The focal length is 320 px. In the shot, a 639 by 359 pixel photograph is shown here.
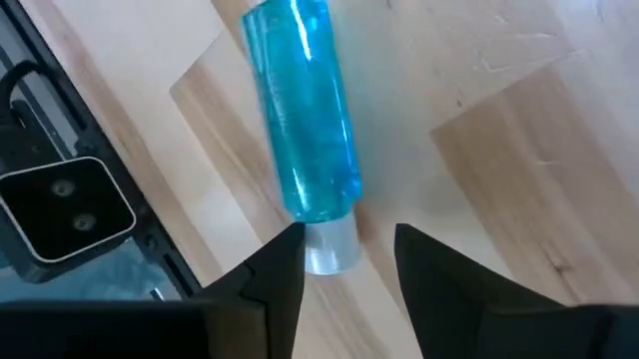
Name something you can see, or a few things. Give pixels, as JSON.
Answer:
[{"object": "clear blue bottle", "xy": [301, 120]}]

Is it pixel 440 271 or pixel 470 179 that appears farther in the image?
pixel 470 179

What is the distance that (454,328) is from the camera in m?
0.07

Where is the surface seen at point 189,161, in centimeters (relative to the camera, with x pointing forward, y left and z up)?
(14.9, 6.0, 0.9)

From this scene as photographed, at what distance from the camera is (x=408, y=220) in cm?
11.5

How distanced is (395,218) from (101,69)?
0.502 ft

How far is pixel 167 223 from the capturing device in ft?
0.55

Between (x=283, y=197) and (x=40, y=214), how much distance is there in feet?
0.36

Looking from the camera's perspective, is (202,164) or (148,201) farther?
(148,201)

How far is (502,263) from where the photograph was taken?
107 mm

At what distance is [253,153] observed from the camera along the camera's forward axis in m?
0.13

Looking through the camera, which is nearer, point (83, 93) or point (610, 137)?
point (610, 137)

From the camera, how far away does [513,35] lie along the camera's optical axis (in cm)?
8.8

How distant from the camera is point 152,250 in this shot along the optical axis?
0.18 m

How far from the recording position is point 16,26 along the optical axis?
16.9 centimetres

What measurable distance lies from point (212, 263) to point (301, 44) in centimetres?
11.7

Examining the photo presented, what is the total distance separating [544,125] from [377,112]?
4.8cm

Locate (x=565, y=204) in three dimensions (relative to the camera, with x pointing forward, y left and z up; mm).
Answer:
(95, -73, -7)
